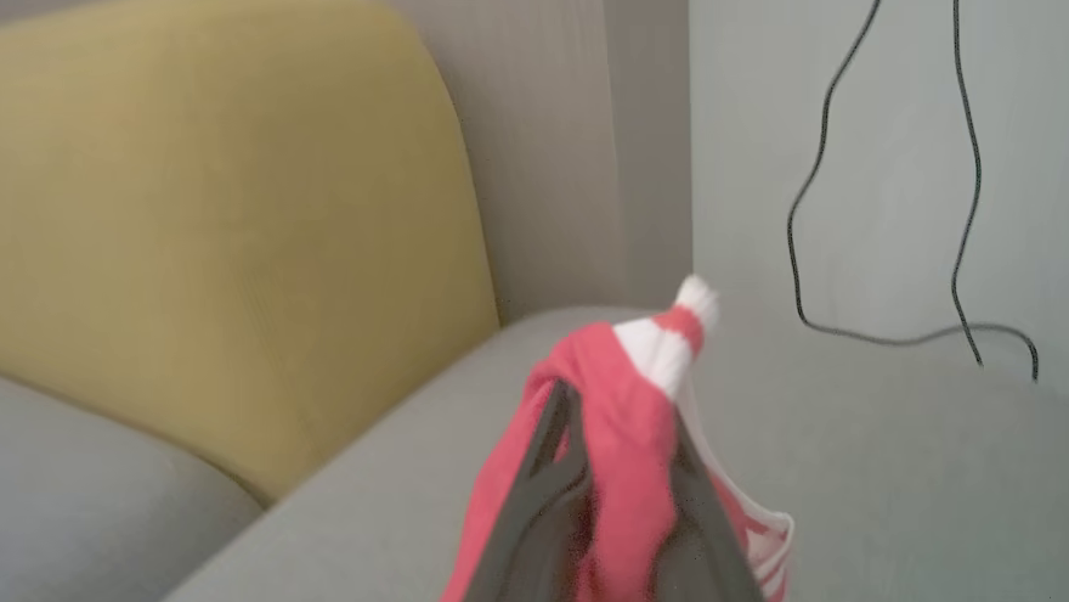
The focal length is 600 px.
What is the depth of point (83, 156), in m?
0.42
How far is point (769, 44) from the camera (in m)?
0.68
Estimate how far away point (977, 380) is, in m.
0.44
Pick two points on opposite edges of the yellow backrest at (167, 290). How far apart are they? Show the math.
Real size ≈ 38.4 cm
Edge pixels: (101, 3), (206, 457)
Size in pixels = √((206 - 101)² + (457 - 3)²) = 466 px
